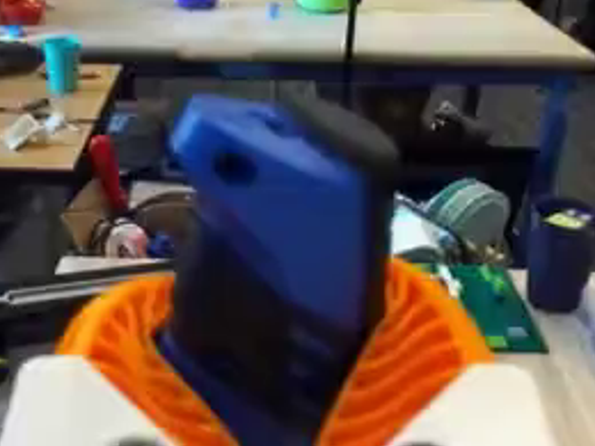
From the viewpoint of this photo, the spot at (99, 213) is 3.8 feet away.
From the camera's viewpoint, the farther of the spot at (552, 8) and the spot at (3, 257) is the spot at (552, 8).
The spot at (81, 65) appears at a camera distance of 6.2 feet.
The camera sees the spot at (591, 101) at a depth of 12.9 feet.
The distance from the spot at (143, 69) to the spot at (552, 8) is 10.0 feet.
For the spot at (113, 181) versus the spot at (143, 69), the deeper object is the spot at (143, 69).
